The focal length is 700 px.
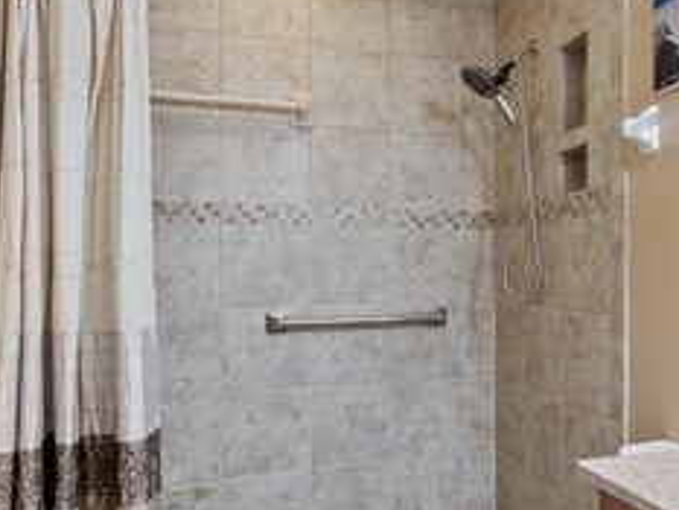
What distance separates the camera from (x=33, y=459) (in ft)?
5.00

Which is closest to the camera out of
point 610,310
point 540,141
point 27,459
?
point 27,459

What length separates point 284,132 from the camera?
260 centimetres

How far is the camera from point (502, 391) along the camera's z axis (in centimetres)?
260

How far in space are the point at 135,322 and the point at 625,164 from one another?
4.15ft

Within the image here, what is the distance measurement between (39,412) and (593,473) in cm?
112

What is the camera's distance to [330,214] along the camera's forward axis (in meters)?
2.61

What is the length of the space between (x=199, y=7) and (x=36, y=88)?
42.8 inches

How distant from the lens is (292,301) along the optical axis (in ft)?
8.48

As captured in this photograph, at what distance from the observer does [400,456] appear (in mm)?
2626

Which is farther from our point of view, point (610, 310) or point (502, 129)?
point (502, 129)

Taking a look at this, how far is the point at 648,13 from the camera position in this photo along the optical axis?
1711 millimetres

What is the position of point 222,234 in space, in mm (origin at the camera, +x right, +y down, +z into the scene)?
(-351, -57, 2549)

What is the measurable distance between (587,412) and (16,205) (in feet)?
4.92

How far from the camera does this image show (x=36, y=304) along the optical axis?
156cm

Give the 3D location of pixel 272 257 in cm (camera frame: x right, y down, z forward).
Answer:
(-19, 2, 258)

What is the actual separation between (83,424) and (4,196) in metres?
0.48

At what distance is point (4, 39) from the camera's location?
1614 millimetres

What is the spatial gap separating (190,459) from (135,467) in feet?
3.05

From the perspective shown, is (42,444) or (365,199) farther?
(365,199)

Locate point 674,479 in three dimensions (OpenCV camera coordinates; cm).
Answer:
(44, 30, 82)

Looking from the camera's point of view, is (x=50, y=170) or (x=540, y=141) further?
(x=540, y=141)

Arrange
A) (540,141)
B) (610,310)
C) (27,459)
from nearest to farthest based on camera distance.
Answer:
1. (27,459)
2. (610,310)
3. (540,141)
